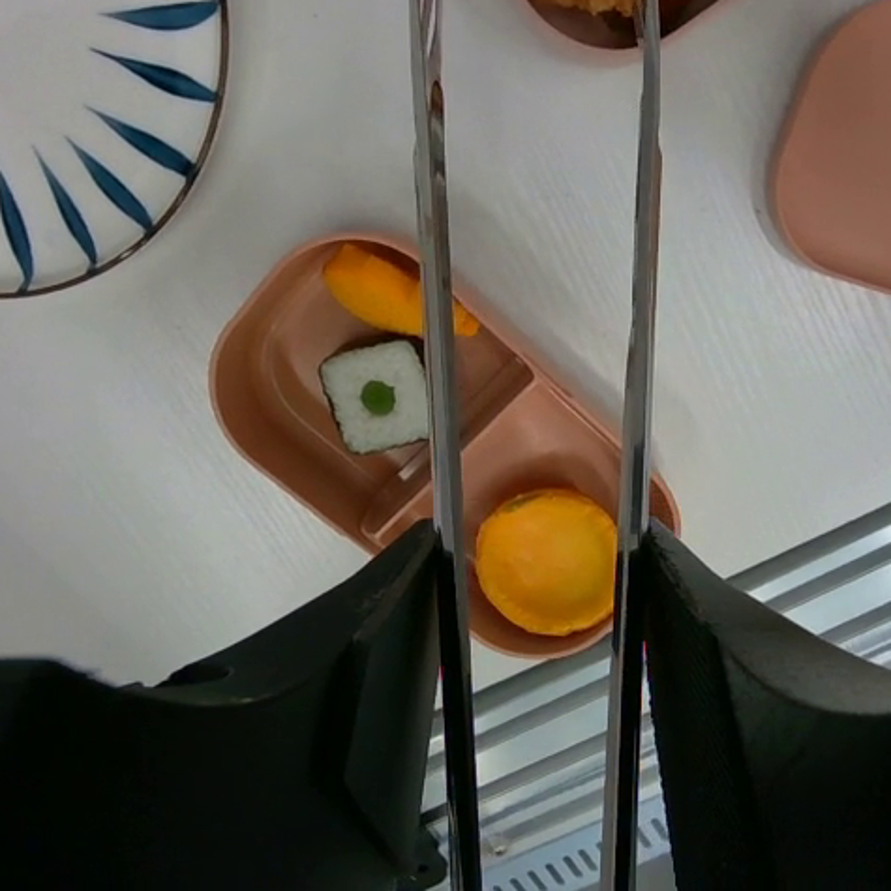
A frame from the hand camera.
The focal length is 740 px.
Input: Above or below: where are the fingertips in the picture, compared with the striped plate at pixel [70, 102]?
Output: Below.
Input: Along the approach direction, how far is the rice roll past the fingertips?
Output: 11.6 cm.
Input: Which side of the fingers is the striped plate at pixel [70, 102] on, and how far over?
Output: Left: 17.1 cm.
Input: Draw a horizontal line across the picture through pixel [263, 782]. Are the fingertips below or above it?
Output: Above.
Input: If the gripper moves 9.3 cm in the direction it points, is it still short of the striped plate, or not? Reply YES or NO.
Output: YES.
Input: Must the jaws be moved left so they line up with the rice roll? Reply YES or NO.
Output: YES.
